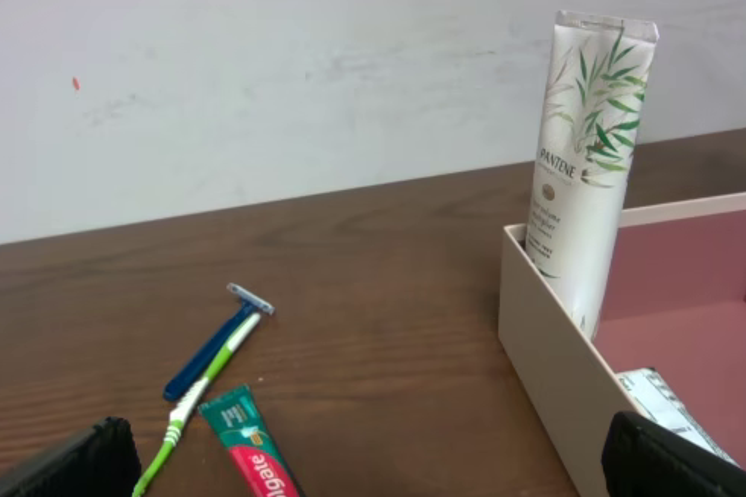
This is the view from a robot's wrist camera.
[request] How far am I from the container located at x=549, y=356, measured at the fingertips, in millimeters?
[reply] 207 millimeters.
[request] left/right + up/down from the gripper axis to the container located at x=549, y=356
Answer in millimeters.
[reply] Right by 106 millimeters, down by 93 millimeters.
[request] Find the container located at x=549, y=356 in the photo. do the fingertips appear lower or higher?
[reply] Lower.
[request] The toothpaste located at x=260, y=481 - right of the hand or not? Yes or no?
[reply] No.
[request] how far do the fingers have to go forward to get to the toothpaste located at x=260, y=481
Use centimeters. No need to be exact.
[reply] 11 centimeters.
